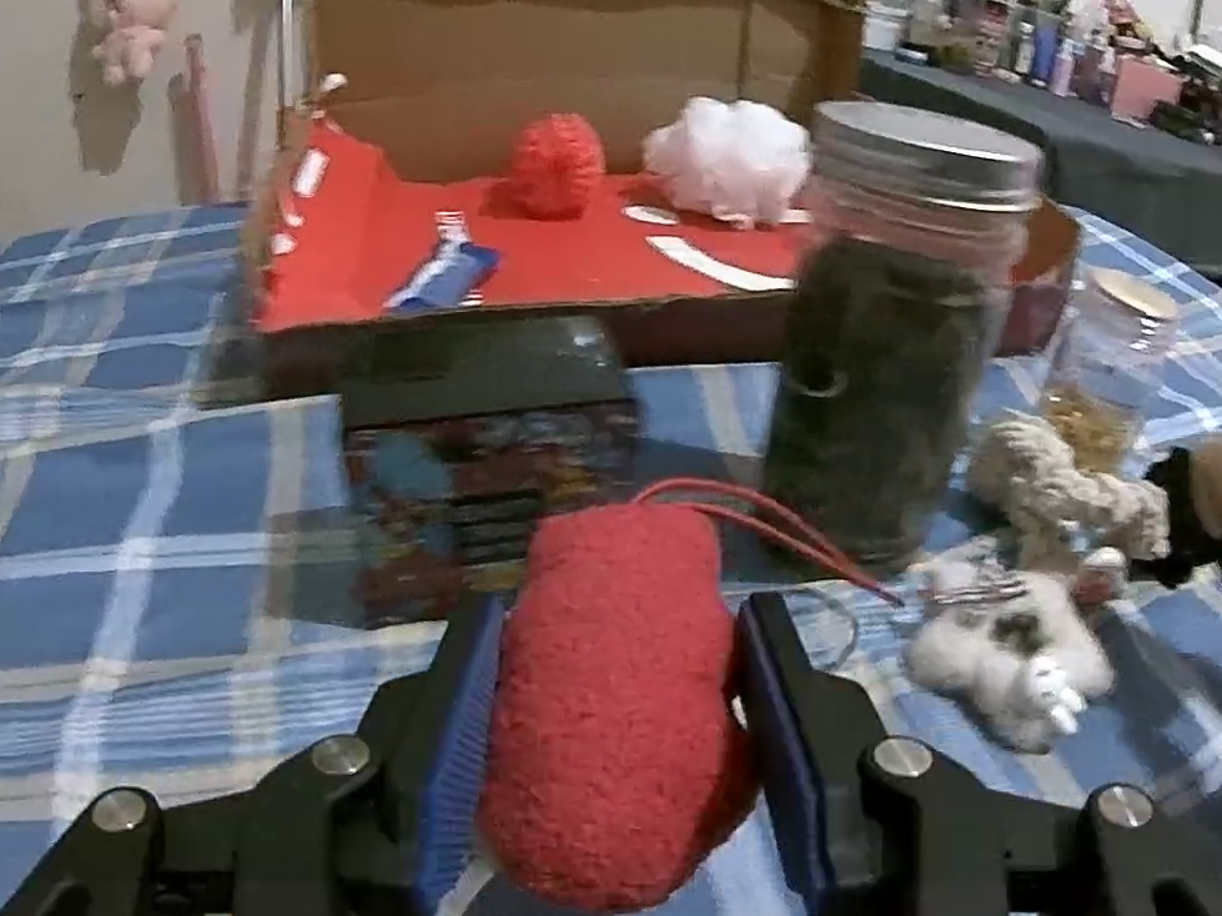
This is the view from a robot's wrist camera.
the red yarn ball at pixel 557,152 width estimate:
54 mm.
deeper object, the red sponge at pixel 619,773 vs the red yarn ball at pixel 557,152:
The red yarn ball.
